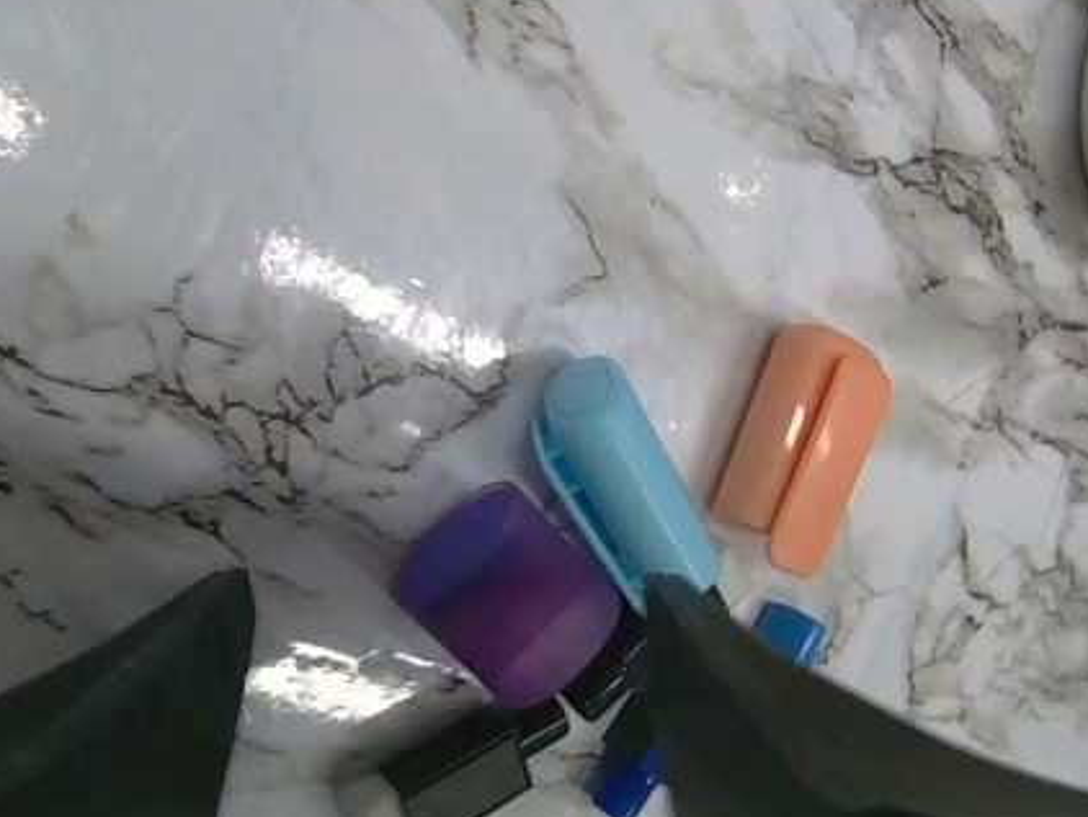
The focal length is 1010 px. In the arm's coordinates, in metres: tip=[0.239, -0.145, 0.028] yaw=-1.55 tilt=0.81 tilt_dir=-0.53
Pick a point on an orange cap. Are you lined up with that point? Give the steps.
Orange cap: pixel (818, 411)
Spot straight below the gripper: (419, 584)
Error right in the image ≈ 0.075 m
Error up in the image ≈ 0.022 m
Image right, in the arm's axes = (cos(yaw), sin(yaw)) = (cos(-1.55), sin(-1.55)) = (0.021, -1.000)
Image up, in the arm's axes = (-sin(yaw), cos(yaw)) = (1.000, 0.021)
Move = error right * image right + error up * image up = 0.075 * (0.021, -1.000) + 0.022 * (1.000, 0.021) = (0.024, -0.075) m
Goal = tip + move = (0.239, -0.145) + (0.024, -0.075) = (0.263, -0.220) m
Length of the move = sqrt(0.024^2 + (-0.075)^2) = 0.079 m
Lined up (within 0.02 m)? 0.079 >= 0.02, so no
